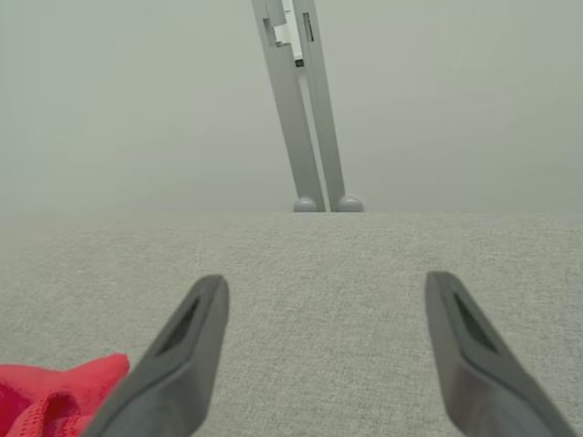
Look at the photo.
### Need depth of pixel (260, 144) from the camera. Roughly is fine. Tell me briefly.
Approximately 78 cm.

### Quick one: depth of pixel (92, 158)? Roughly is fine. Tell me briefly.
Pixel (92, 158) sits about 89 cm away.

### Is it pixel (154, 91) or pixel (92, 181) that's farther from the camera? Tell me briefly.
Pixel (92, 181).

### Looking at this photo, is pixel (254, 368) farther from the camera than pixel (432, 249)?
No.

### How far does pixel (254, 368) sit from pixel (260, 144)? Roughly is fine. Tell me briefly.
About 54 cm, straight-line.

### Roughly how far is pixel (432, 249) from pixel (92, 158) in the actual scene? Roughly is fine. Tell me briefly.
roughly 71 cm

### From the camera's point of view, is pixel (327, 148) more than 54 cm away?
Yes.

